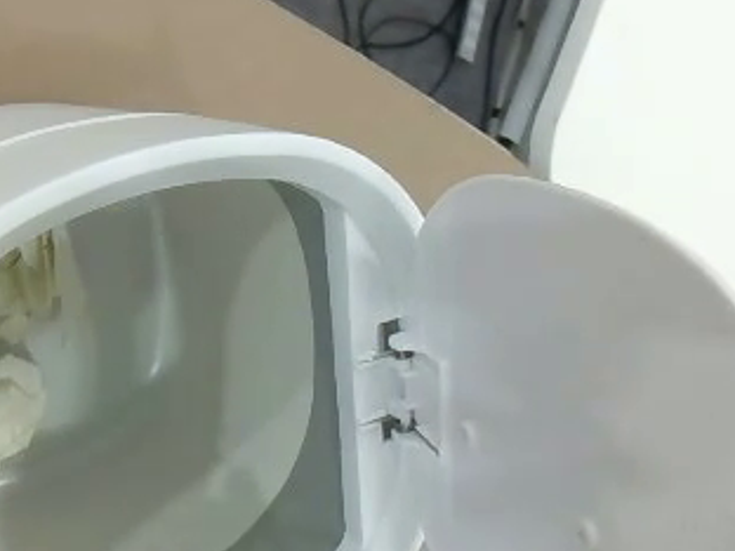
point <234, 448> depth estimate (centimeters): 27.4
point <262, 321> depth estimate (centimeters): 26.0
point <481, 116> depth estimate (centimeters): 169.0
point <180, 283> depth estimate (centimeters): 28.6
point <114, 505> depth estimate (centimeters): 30.1
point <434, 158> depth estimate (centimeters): 37.1
